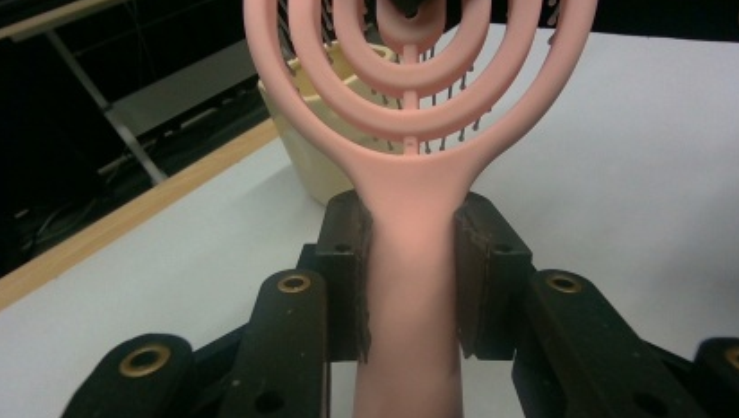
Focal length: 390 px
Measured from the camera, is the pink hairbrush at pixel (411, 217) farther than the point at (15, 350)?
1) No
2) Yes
1)
